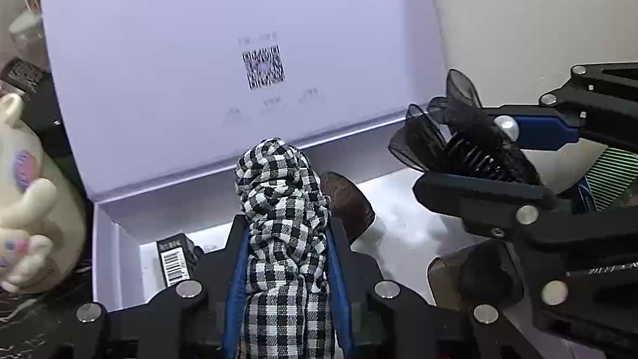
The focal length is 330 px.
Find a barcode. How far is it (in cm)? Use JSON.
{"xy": [263, 63], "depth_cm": 16.5}
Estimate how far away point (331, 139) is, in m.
0.18
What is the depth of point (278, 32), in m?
0.16
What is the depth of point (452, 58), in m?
0.18
